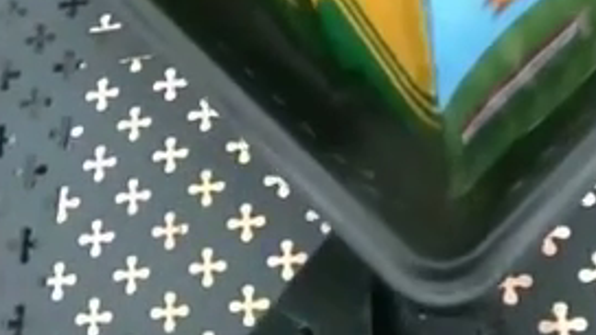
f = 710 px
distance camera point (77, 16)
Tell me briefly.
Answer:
The estimated depth of point (77, 16) from the camera is 0.164 m.
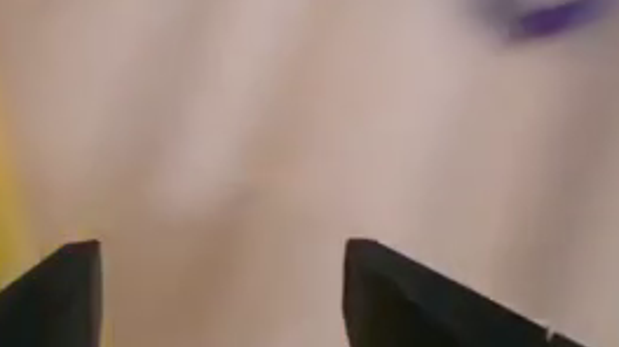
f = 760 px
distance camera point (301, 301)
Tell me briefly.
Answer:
The estimated depth of point (301, 301) from the camera is 0.243 m.
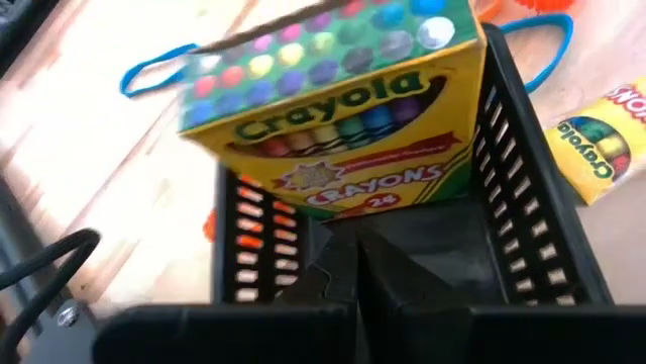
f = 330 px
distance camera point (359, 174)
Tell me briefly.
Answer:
The estimated depth of point (359, 174) from the camera is 0.114 m.
